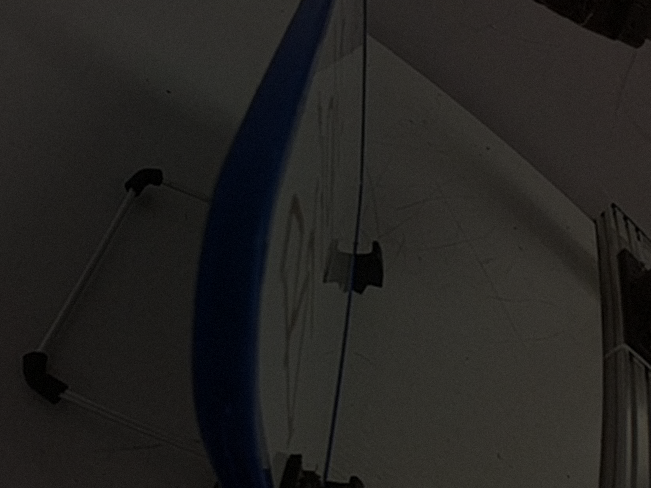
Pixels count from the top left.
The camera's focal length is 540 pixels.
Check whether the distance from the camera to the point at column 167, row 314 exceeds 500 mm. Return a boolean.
false
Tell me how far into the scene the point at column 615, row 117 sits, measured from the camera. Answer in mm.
659 mm
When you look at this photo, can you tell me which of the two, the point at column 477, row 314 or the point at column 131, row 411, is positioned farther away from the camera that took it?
the point at column 477, row 314
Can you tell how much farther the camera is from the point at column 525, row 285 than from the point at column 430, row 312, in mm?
103 mm
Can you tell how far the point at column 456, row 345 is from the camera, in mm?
385 mm
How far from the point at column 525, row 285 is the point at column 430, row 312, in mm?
156 mm
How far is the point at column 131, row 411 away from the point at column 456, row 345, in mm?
242 mm
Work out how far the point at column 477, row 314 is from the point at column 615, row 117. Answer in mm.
431 mm
